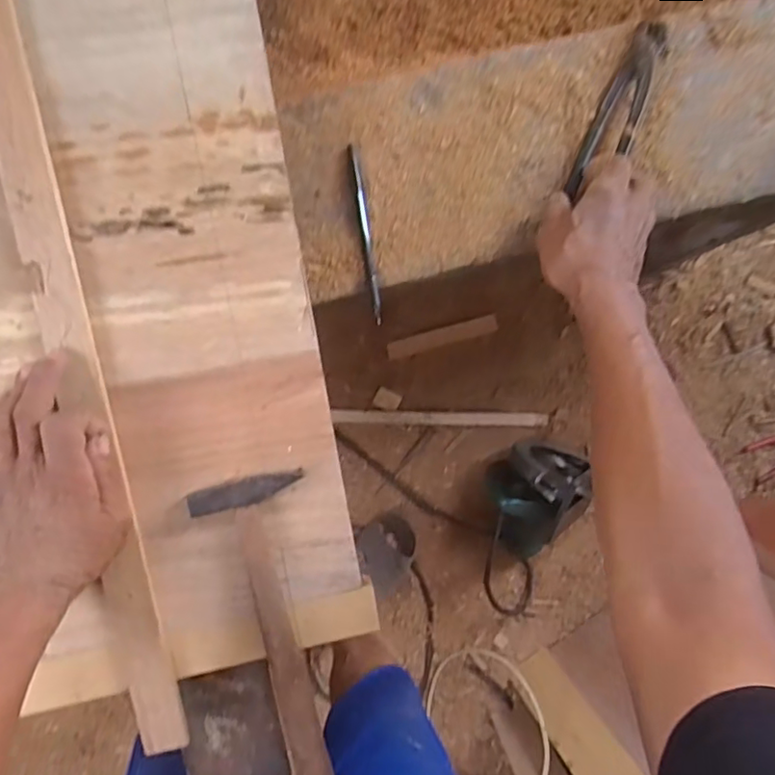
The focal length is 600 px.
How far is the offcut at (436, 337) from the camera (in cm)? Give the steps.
Edge pixels: (387, 353), (497, 322)
Real size ≈ 22.4 cm
Size in pixels = sqrt((497 - 387)^2 + (353 - 322)^2) = 114 px
Depth = focal length * real size / size in pixels = 600 * 22.4 / 114 = 117.9 cm
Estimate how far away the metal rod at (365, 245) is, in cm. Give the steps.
Edge pixels: (352, 143), (379, 325)
Real size ≈ 16.0 cm
Size in pixels = sqrt((379 - 352)^2 + (325 - 143)^2) = 184 px
Depth = focal length * real size / size in pixels = 600 * 16.0 / 184 = 52.2 cm
